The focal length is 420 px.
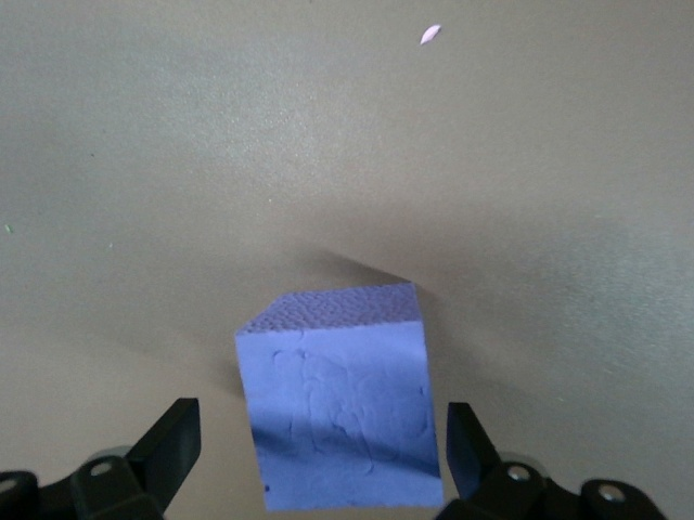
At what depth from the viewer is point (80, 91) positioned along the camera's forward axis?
0.596 ft

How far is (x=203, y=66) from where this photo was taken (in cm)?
17.5

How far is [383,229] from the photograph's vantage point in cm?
18.0

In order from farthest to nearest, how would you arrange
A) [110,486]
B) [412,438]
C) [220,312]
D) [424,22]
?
[220,312] > [424,22] > [412,438] > [110,486]

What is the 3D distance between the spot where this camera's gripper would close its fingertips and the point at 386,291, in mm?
57

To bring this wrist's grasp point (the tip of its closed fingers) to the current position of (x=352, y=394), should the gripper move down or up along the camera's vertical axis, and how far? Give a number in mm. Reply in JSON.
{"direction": "up", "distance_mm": 22}

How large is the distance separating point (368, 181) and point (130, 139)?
0.348ft

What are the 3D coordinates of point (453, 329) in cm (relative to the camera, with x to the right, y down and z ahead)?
(4.5, 2.9, 18.5)

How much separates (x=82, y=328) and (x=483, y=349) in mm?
188

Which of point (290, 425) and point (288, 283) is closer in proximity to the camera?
point (290, 425)

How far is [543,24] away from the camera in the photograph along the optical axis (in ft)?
0.530

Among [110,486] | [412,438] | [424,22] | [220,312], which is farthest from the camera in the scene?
[220,312]

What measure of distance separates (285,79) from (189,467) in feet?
0.499

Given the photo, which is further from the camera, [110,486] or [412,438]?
[412,438]

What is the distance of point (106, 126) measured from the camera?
183 millimetres

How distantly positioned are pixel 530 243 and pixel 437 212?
4.1 cm

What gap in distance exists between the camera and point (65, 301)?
0.199 meters

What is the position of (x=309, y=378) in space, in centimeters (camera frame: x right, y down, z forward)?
(-1.3, 3.6, 13.1)

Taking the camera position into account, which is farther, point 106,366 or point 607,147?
point 106,366

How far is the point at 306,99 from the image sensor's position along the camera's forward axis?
17.4cm

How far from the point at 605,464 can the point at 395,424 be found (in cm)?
12.4

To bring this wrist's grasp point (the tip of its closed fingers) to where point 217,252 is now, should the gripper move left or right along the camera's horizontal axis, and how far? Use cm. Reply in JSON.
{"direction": "left", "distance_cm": 4.9}

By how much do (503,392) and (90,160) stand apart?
212 millimetres

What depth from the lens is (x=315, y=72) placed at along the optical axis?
0.172m

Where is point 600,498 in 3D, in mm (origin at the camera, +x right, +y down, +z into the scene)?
(56, 53, 94)

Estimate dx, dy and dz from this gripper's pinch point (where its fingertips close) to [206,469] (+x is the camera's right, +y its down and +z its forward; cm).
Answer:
(-6.1, 4.0, 4.4)

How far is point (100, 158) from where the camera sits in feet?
0.610
